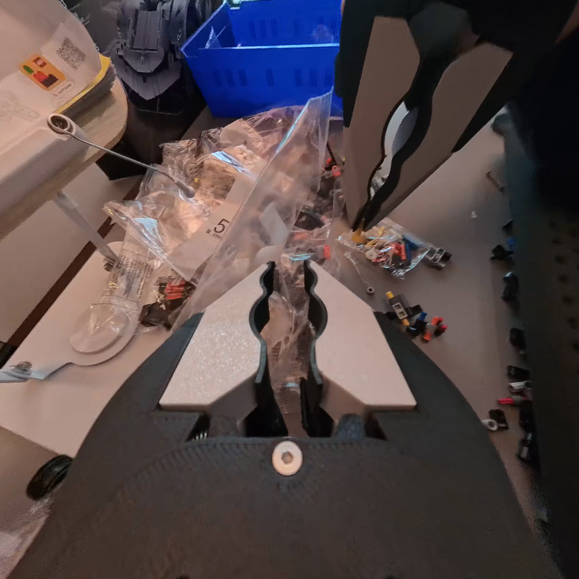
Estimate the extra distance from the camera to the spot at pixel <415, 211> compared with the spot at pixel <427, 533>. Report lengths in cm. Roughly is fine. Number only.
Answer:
28
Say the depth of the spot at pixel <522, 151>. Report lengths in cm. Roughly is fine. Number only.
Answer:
30
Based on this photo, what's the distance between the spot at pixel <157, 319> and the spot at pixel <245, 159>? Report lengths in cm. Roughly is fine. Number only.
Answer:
23
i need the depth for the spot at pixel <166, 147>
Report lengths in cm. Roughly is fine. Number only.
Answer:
36
